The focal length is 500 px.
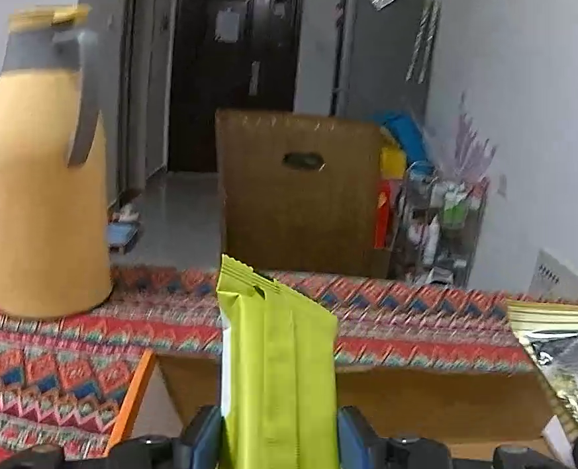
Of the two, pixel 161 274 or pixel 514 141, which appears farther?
pixel 514 141

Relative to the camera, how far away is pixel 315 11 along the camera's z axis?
4.41m

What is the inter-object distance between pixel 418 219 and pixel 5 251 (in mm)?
1846

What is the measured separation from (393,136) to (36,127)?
243.6 cm

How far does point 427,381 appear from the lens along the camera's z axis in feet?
1.05

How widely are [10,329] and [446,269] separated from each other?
77.34 inches

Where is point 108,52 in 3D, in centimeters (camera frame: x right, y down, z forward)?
(-113.4, -119.4, 288.4)

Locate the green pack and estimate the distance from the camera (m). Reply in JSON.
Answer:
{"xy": [278, 425], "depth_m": 0.135}

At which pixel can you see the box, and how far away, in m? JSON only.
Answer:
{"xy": [422, 391], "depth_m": 0.322}

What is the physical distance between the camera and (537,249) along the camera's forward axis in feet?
5.02

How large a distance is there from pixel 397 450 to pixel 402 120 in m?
2.64

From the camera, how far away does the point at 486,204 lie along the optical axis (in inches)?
78.01

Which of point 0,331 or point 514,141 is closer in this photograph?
point 0,331

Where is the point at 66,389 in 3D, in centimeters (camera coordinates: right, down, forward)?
(-18.0, 12.1, 35.7)

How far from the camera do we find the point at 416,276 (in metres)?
2.11

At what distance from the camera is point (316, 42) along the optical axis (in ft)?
14.81

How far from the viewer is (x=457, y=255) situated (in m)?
2.12

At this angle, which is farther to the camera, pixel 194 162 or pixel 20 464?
pixel 194 162

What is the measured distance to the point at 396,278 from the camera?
212.5 cm
